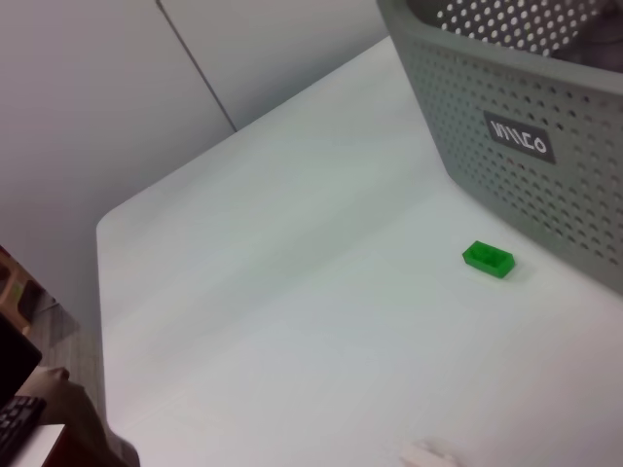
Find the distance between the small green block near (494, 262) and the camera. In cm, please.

38.7 centimetres

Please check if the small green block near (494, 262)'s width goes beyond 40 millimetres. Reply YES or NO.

NO

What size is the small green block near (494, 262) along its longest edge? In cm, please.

3.2 centimetres

